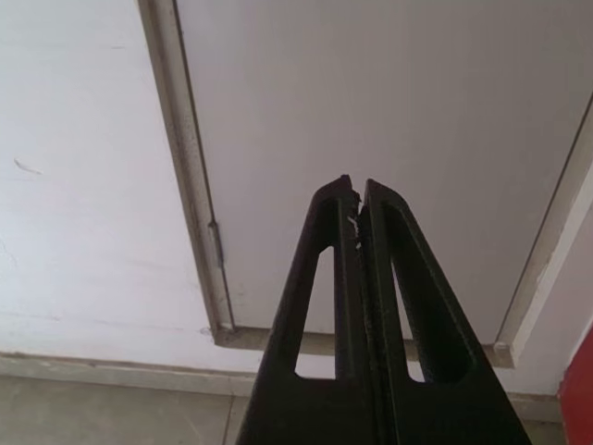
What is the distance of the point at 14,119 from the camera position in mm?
809

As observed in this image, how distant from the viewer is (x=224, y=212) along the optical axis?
94.3cm

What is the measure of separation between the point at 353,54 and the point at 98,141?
1.201 feet

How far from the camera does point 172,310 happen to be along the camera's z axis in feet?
3.587

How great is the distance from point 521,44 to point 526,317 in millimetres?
516

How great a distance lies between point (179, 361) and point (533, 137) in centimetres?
80.5

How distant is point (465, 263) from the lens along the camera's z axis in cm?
96.6

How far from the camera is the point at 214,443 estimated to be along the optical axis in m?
1.197

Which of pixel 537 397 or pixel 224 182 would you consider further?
pixel 537 397

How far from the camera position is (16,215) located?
949mm

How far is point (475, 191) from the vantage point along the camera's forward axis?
85.4cm

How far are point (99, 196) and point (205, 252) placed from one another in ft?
0.660

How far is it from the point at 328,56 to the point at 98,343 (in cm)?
78.0

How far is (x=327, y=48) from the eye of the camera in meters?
0.721

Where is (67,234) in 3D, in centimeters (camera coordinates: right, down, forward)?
(-36.9, 1.8, 97.0)

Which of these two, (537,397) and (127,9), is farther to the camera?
(537,397)

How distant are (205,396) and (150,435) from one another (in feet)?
0.436

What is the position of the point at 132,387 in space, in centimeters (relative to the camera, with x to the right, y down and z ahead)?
(-34.8, 34.8, 127.7)

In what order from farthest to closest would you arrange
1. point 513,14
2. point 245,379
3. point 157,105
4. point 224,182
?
point 245,379, point 224,182, point 157,105, point 513,14

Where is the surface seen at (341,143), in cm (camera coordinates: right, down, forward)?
(6.2, -10.9, 82.0)

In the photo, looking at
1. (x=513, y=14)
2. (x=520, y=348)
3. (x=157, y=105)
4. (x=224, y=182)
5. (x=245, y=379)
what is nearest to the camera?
(x=513, y=14)

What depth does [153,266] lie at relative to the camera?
1.010m

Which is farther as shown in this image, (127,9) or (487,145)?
(487,145)
